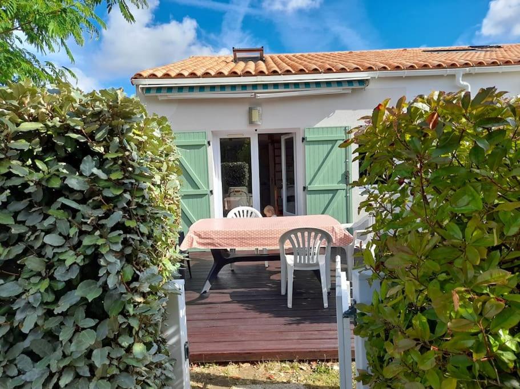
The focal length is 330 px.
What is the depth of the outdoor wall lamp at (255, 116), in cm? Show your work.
Endpoints: (254, 106), (254, 124)
Real span ≈ 37.4 cm
Span in the image = 124 - 106 = 18 px
Distance = focal length × real span / span in the image = 330 × 37.4 / 18 = 685.7 cm
